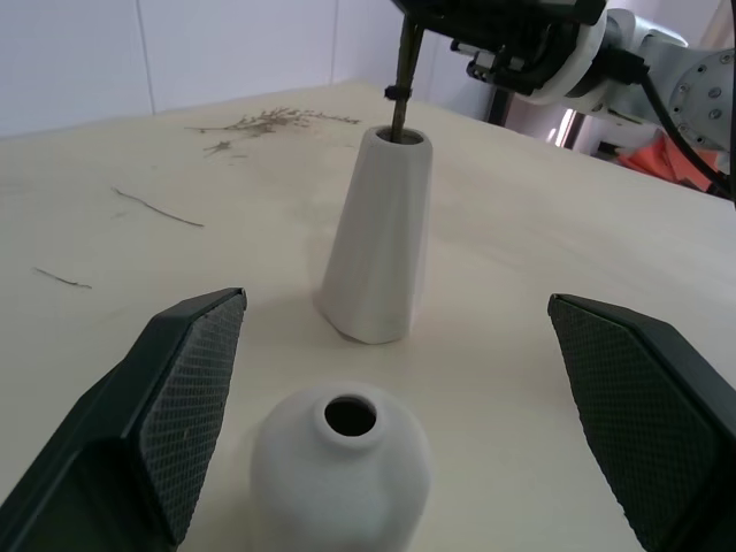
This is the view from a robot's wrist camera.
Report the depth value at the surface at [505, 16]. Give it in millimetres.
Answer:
approx. 219 mm
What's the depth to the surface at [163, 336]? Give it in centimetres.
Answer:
approx. 7.2 cm
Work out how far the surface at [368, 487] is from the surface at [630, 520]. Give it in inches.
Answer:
approx. 3.6 in
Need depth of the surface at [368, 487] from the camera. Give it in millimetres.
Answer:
approx. 147 mm
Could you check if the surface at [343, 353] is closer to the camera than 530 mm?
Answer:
yes
